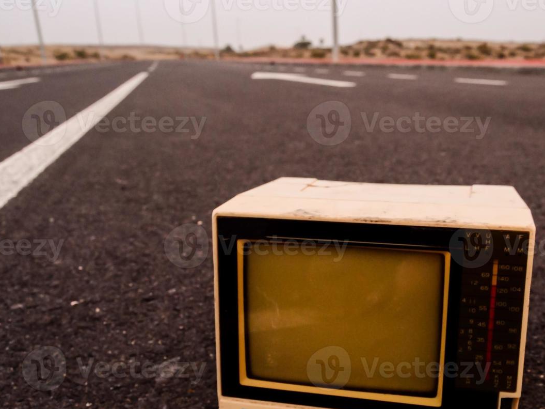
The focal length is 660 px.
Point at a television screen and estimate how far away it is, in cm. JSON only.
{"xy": [345, 316], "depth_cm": 36.6}
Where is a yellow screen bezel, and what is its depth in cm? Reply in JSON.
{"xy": [338, 392], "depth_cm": 36.6}
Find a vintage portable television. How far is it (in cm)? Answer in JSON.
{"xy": [373, 322], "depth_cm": 36.6}
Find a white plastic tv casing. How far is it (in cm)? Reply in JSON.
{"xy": [399, 214], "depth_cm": 34.1}
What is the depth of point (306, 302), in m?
0.371
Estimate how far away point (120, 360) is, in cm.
46.9
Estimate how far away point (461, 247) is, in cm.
33.1
